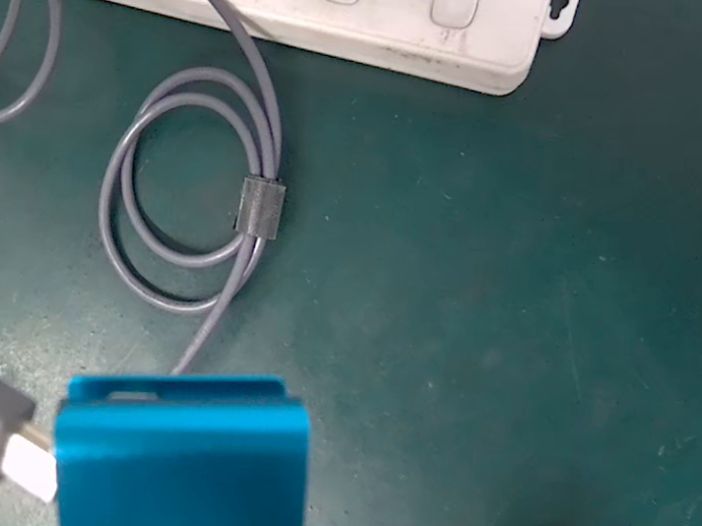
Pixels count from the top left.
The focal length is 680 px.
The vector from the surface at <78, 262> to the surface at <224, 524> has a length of 25 centimeters.
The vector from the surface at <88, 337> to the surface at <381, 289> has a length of 13 centimeters.
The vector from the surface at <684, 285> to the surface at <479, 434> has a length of 9 centimeters.
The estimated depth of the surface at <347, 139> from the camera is 30 centimeters.
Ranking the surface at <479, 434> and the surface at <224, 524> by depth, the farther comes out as the surface at <479, 434>.
